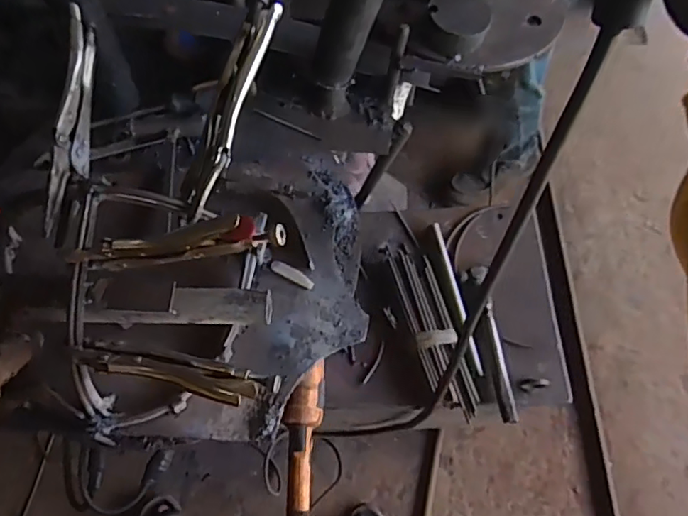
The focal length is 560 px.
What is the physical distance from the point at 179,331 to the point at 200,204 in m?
0.128

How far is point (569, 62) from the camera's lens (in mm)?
1586

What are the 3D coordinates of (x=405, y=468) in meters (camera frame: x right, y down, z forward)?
(0.132, 0.473, 1.287)

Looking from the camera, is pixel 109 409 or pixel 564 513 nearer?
pixel 109 409

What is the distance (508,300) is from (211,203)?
1.774 ft

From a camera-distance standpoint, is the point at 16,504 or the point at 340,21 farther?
the point at 16,504

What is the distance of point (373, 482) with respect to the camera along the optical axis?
4.174 ft

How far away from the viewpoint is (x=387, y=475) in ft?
4.208

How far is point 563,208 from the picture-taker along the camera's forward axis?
61.77 inches

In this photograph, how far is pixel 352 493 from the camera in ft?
4.131

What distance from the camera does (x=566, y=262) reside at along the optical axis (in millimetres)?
1447

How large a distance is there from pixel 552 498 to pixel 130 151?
1.150m

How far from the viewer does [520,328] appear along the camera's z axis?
91.3cm

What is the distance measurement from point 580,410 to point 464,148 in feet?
2.343

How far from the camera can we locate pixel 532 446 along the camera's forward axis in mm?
1312

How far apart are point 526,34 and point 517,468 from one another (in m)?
0.984

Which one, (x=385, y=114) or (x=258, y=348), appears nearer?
(x=258, y=348)

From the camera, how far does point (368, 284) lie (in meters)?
0.900

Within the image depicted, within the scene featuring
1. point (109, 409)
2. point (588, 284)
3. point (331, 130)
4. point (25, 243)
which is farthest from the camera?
point (588, 284)

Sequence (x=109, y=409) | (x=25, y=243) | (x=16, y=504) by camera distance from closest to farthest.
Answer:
(x=109, y=409)
(x=25, y=243)
(x=16, y=504)

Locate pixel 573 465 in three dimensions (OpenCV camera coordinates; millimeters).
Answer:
(499, 456, 1294)

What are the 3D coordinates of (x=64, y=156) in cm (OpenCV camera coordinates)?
(-23.6, -8.5, 45.0)

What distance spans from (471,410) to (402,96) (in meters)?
0.463
